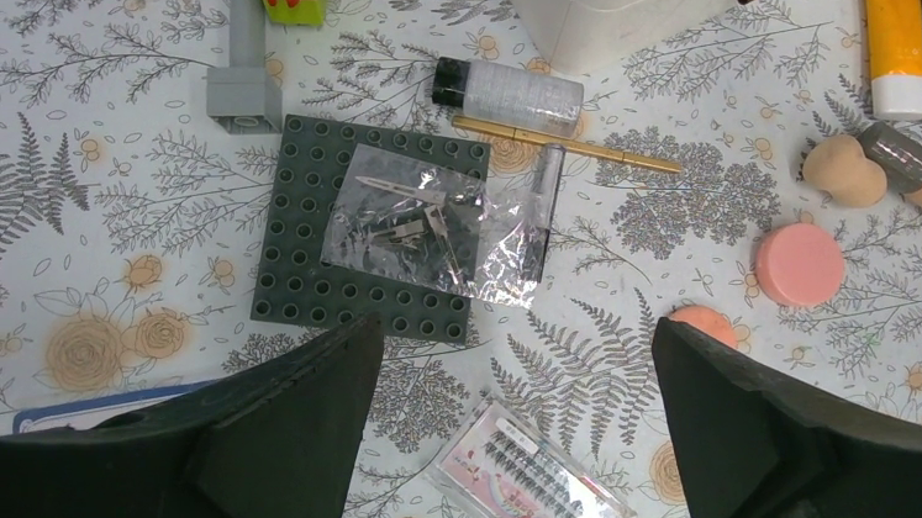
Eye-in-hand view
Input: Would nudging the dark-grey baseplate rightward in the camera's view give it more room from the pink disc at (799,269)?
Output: No
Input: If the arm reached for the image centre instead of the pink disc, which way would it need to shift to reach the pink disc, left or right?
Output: Right
